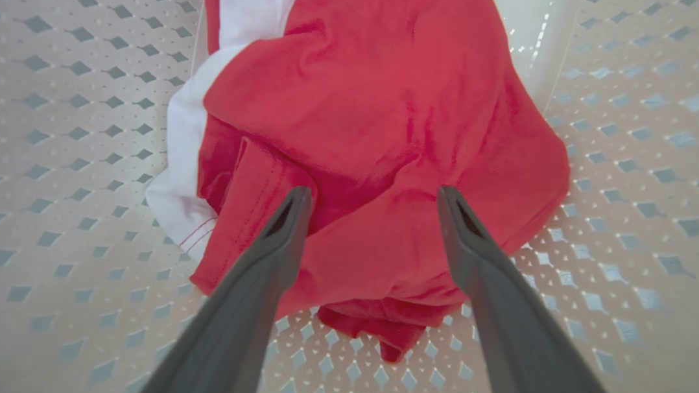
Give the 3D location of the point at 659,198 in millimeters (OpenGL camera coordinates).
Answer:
(103, -1, -98)

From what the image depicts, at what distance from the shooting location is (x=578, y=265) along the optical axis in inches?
4.82

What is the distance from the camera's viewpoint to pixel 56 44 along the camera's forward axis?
0.11 m

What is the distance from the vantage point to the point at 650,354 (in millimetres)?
89

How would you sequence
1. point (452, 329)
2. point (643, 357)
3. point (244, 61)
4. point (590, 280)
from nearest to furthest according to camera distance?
point (643, 357) → point (590, 280) → point (244, 61) → point (452, 329)

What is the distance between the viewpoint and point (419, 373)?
0.497 ft

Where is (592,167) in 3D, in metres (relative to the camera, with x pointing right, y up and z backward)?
(0.102, 0.012, -0.127)

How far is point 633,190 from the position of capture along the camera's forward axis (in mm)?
107

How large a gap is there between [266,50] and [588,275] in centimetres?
15.9

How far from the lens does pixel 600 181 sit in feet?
0.40

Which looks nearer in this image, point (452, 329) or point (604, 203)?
point (604, 203)

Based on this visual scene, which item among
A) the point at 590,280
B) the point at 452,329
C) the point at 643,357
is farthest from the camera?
the point at 452,329

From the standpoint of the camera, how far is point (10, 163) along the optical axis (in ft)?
0.34

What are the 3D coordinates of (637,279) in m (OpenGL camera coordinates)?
(0.095, -0.028, -0.099)

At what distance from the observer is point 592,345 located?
0.349 ft

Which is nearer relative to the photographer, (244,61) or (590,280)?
(590,280)

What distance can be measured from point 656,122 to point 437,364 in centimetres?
13.4

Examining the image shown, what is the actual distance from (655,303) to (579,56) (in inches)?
4.35

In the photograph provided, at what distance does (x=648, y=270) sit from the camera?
0.10m

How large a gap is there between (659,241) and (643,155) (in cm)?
3.2

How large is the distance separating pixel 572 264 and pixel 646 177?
0.140ft

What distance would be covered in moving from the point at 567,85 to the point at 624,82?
30mm

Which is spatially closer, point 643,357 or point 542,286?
point 643,357
